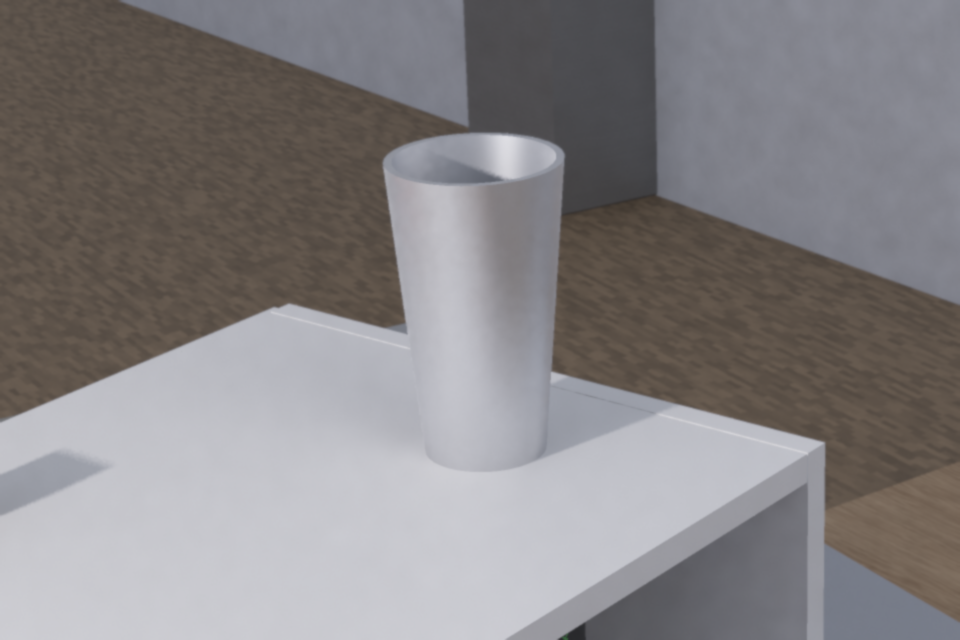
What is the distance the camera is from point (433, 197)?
0.912 m

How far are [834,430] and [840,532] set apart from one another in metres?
1.357

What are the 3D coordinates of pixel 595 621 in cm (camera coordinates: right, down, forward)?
(4.7, 12.4, 105.6)

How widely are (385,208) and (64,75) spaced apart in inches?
45.14

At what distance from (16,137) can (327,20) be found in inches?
25.98

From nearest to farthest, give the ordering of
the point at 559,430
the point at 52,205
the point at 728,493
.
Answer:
1. the point at 728,493
2. the point at 559,430
3. the point at 52,205

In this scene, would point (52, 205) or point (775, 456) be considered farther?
point (52, 205)

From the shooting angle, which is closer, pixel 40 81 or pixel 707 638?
pixel 707 638

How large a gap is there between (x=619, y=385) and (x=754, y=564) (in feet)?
8.031

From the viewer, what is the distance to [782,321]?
3.641 meters

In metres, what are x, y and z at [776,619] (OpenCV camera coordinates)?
(0.115, 0.116, 0.994)

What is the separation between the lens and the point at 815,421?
3.298 meters

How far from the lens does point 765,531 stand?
984 millimetres

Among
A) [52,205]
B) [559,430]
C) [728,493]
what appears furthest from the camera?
[52,205]

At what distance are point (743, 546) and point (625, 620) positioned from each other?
0.076 meters

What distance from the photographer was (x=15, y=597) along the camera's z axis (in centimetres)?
87.3

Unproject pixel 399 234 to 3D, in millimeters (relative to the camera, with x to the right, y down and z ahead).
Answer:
(-29, -31, 934)

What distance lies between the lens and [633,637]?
1.045 m

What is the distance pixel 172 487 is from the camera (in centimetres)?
95.4

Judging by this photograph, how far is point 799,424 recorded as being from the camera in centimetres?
329.1

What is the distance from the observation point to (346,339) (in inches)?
43.00

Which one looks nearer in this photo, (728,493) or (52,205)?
(728,493)

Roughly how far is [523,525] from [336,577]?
7.4 centimetres
